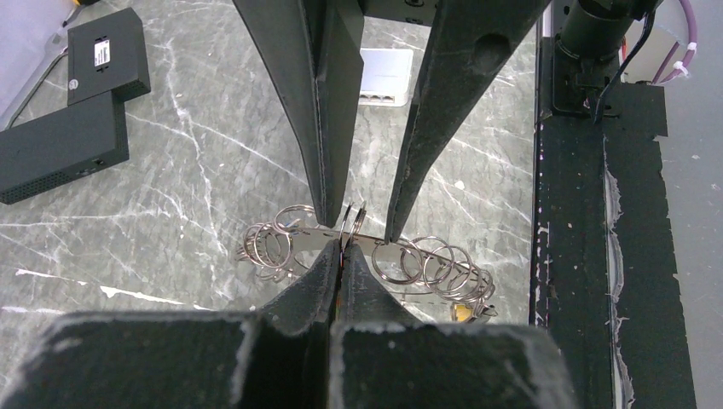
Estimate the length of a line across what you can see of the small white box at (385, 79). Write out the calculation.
True span ≈ 7.1 cm
Opposite edges: (385, 106), (386, 49)
Span in the image = √((386 − 385)² + (106 − 49)²) = 57 px
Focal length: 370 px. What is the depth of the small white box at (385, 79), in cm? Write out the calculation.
Depth = focal length × true span / span in the image = 370 × 7.1 / 57 = 46.1 cm
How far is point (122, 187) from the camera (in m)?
0.442
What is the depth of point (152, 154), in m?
0.456
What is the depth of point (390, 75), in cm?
42.7
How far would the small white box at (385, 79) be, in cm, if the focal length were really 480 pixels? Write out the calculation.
Depth = focal length × true span / span in the image = 480 × 7.1 / 57 = 59.8 cm
